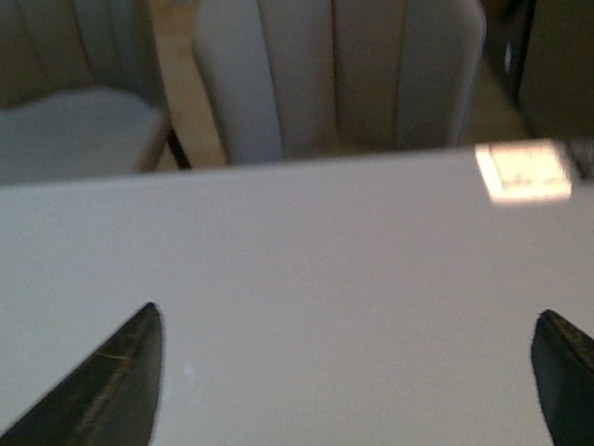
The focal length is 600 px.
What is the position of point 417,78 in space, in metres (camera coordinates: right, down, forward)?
(0.213, -0.258, 1.045)

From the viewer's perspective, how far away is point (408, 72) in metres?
1.05

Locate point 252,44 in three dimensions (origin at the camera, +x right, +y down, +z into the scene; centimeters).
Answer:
(-7.5, -30.8, 100.7)

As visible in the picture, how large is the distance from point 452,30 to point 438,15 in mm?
35

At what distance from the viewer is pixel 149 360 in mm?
93

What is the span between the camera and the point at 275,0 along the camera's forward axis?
39.07 inches

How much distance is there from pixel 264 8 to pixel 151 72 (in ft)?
1.67

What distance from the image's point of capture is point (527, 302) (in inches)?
23.20

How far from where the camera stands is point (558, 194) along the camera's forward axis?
27.23 inches

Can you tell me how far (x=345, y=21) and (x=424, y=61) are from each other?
156mm

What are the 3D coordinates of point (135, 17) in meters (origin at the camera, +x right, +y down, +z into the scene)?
(-0.363, -0.463, 1.310)

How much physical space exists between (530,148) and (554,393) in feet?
2.38

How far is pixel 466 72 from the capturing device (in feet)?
3.25

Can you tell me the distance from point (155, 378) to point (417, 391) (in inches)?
18.29

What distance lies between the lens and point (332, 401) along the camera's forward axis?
0.53m

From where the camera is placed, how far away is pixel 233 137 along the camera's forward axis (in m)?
1.07

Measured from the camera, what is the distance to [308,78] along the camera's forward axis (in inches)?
42.66
